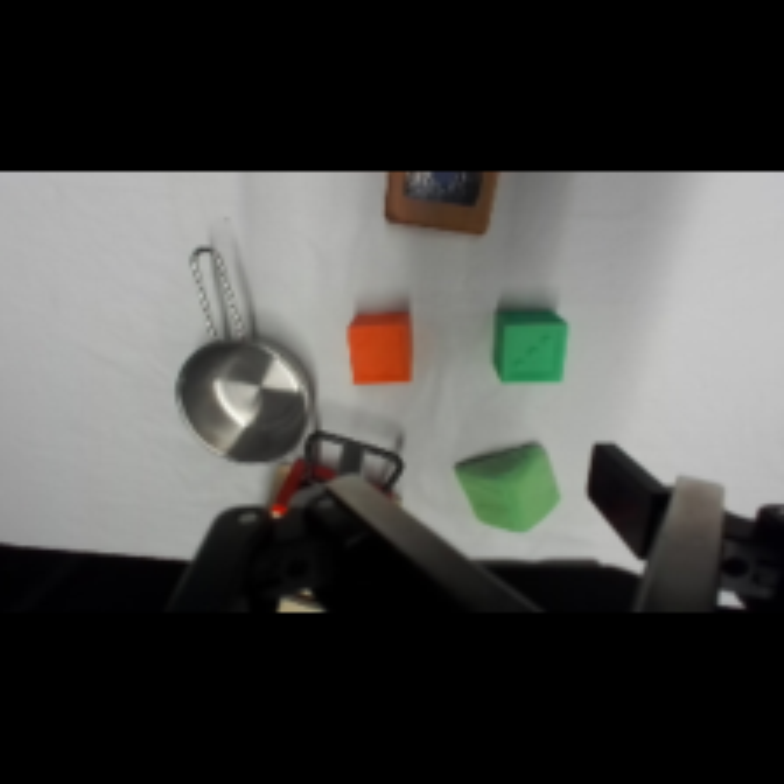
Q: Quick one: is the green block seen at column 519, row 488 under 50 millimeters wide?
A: No
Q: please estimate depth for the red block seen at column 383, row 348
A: 391 millimeters from the camera.
